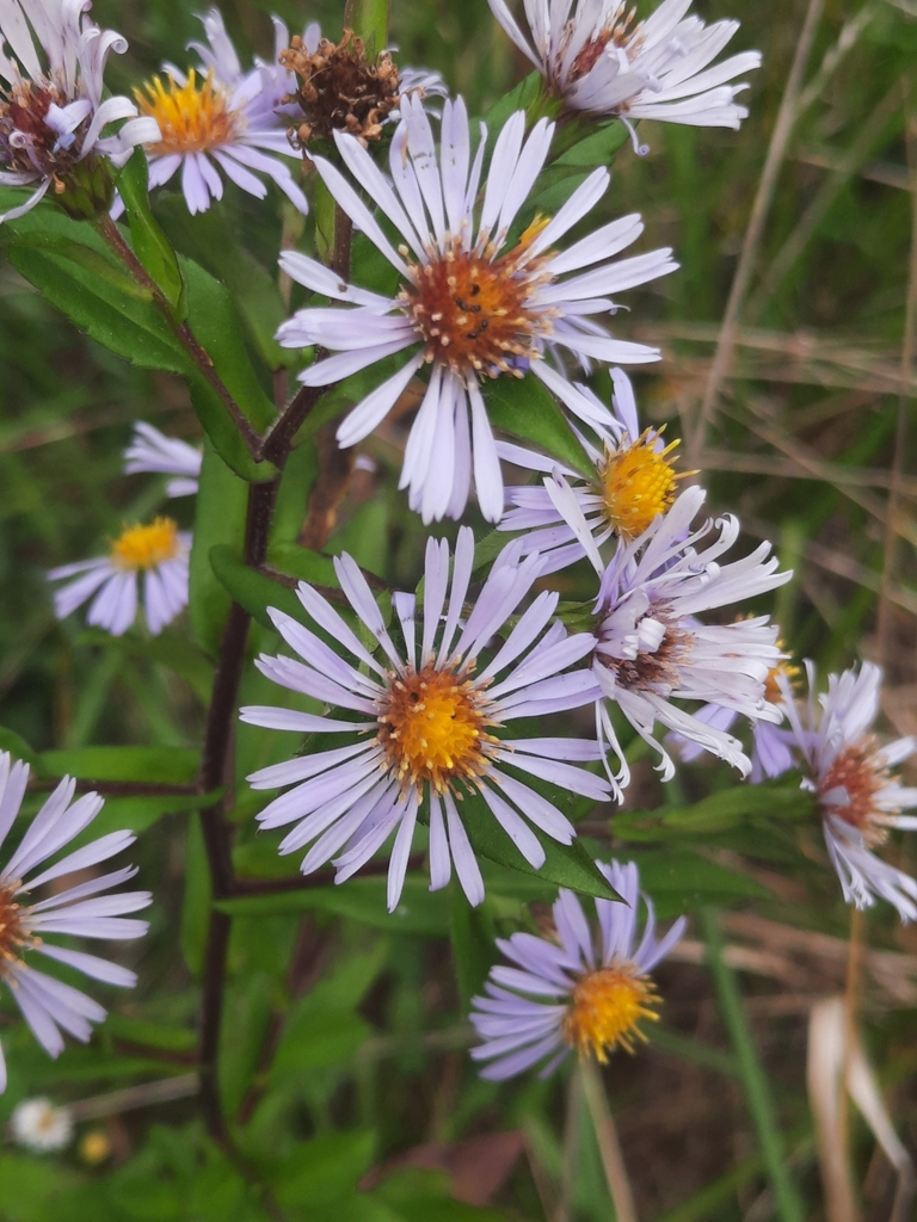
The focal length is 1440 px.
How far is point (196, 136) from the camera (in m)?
0.131
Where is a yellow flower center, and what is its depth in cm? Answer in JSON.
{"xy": [478, 307], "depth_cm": 10.6}
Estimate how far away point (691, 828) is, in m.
0.134
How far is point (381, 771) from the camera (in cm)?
11.6
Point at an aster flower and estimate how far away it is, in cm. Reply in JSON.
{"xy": [461, 295], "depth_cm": 10.7}
